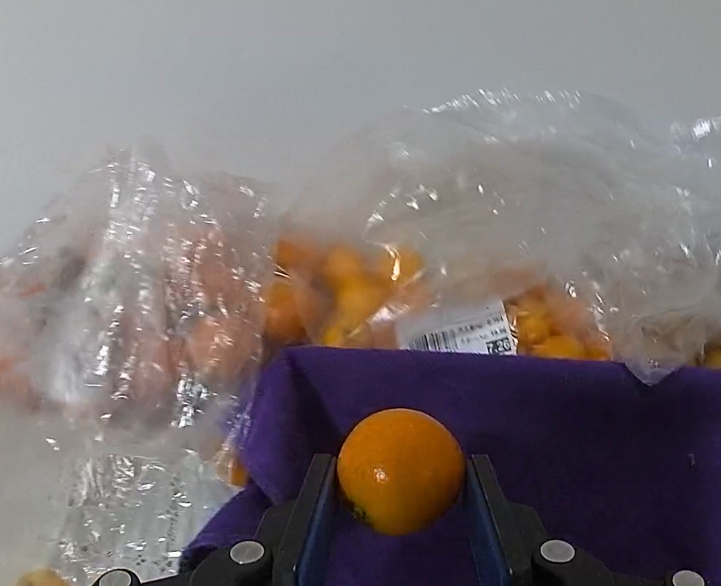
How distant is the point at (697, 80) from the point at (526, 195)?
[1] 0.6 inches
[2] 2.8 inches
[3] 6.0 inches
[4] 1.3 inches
[3] 6.0 inches

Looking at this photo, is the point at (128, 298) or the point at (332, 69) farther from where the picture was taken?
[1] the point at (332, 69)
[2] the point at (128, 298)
[1] the point at (332, 69)

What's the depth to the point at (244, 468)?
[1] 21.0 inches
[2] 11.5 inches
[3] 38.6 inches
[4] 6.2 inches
[4] 6.2 inches

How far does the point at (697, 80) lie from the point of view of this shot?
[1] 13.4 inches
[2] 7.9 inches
[2] 7.9 inches

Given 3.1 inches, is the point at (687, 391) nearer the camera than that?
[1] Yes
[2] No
[2] No

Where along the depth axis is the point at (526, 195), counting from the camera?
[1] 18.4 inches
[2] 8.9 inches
[2] 8.9 inches

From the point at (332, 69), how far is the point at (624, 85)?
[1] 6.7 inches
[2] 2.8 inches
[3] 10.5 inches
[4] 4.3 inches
[1] 6.7 inches

